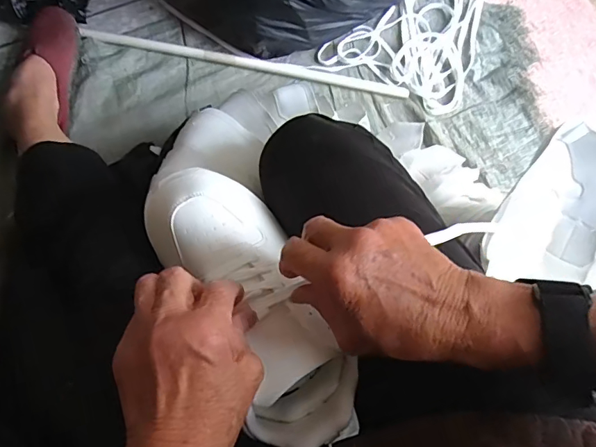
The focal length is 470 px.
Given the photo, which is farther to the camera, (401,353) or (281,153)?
(281,153)

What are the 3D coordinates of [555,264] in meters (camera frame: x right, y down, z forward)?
(0.338, 0.054, 0.614)

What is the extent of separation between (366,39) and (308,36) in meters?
0.13

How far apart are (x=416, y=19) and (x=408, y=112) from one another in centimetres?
18.2

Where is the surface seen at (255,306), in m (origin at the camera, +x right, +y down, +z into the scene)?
(-0.033, 0.064, 0.362)

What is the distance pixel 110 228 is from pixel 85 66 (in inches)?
20.26

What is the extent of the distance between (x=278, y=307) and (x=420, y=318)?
0.13m

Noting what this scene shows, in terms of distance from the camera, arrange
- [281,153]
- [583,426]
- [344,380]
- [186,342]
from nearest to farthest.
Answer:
1. [186,342]
2. [583,426]
3. [344,380]
4. [281,153]

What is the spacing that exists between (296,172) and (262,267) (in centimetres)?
10.6

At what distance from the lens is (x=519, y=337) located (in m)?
0.26

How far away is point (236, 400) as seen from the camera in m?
0.27

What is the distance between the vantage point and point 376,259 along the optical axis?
0.28 metres

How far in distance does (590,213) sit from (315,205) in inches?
14.84

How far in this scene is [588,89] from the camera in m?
0.89

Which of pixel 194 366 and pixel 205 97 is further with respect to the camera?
pixel 205 97

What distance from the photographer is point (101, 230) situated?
43.8 centimetres

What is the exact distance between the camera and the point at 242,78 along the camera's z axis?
0.84 m

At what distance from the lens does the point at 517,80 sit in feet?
2.84

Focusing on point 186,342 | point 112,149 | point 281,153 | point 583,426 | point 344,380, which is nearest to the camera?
point 186,342

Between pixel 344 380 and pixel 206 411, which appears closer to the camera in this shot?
pixel 206 411

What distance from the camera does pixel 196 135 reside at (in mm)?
552

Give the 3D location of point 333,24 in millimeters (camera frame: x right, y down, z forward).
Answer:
(61, -338, 793)

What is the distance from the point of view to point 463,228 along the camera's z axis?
49.7 centimetres
